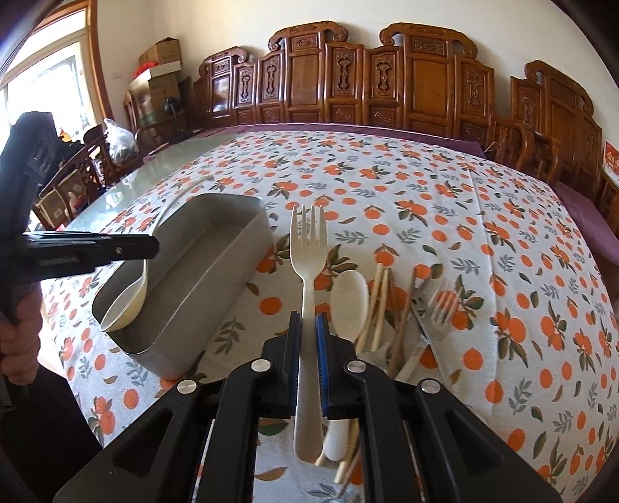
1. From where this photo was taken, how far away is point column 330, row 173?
approximately 16.1 inches
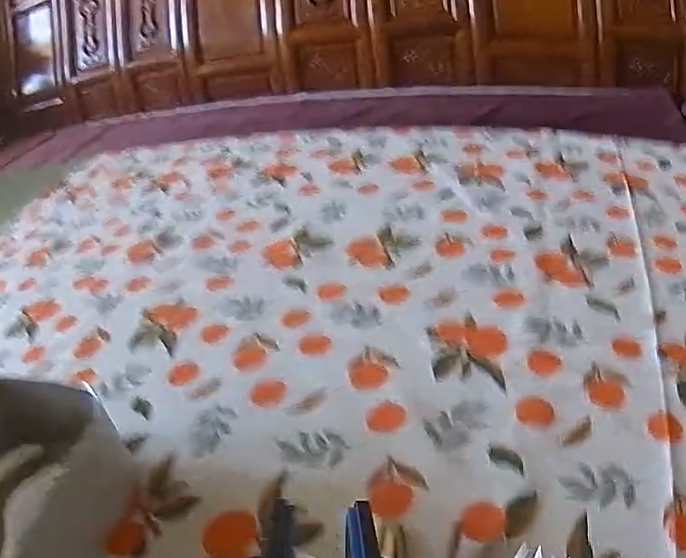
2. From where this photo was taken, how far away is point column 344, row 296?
approximately 15.2 inches
